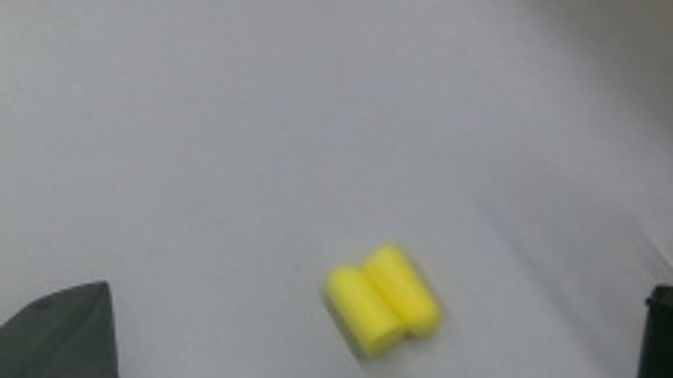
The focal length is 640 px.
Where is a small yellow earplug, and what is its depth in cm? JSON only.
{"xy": [391, 270], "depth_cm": 17.1}
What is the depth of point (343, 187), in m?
0.194
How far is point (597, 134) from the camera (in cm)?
20.1
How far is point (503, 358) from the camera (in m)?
0.168
